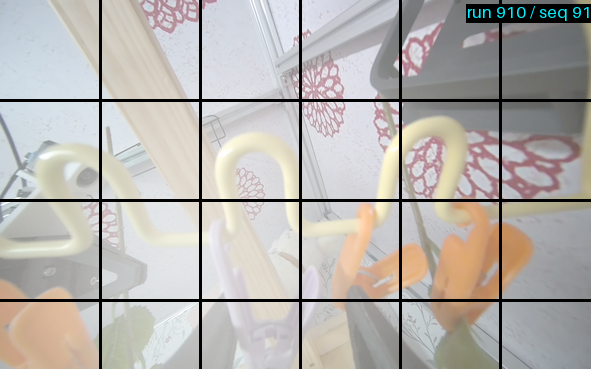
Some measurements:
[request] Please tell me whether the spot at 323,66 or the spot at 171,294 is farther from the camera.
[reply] the spot at 171,294
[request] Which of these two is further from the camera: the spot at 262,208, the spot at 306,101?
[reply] the spot at 262,208
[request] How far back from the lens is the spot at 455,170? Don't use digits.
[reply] seventy-three millimetres
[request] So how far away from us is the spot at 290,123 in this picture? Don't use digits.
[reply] five hundred eighty-seven millimetres
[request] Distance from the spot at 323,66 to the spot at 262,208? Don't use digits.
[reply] three hundred ninety-eight millimetres
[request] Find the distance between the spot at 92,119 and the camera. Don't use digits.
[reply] four hundred twenty-eight millimetres
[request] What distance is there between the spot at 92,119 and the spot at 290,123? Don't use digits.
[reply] four hundred forty millimetres
